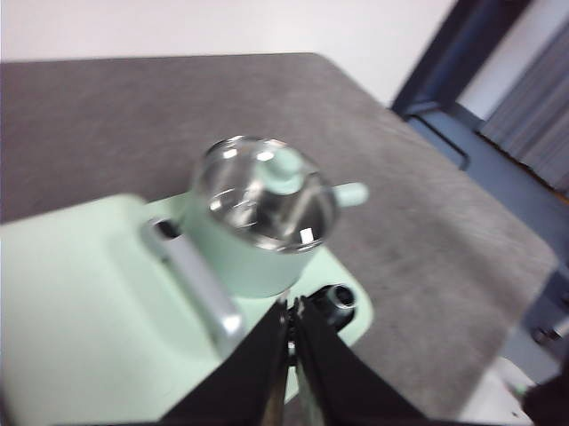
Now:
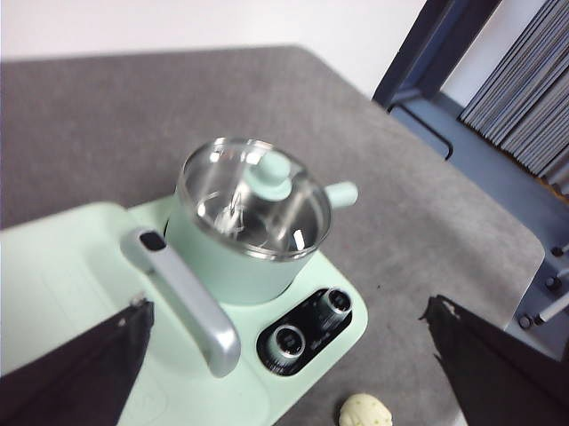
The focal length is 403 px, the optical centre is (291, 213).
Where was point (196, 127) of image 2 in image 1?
[213, 129]
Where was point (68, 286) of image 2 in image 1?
[89, 268]
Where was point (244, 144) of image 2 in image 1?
[258, 142]
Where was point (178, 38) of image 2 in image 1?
[200, 45]
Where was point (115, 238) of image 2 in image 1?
[133, 227]
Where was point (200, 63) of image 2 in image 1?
[220, 69]
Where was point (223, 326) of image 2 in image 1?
[230, 311]
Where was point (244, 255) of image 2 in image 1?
[253, 246]
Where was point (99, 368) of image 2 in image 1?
on the gripper
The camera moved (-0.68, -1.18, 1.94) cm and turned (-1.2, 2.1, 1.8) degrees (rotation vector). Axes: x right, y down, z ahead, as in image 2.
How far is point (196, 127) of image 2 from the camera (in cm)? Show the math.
Match in image 1: (213, 129)
Lens distortion: small
Corrected for the turn = (213, 129) rotated by (1.2, -2.1, -1.8) degrees = (194, 122)
Shift in y = 122 − 127 = -5 px, too small to triangulate
Depth by eye ≈ 67.3 cm
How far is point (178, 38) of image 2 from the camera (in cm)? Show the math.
Match in image 1: (200, 45)
Lens distortion: small
Corrected for the turn = (200, 45) rotated by (1.2, -2.1, -1.8) degrees = (178, 37)
Shift in y = 37 − 38 = -1 px, too small to triangulate
Depth by eye ≈ 81.6 cm
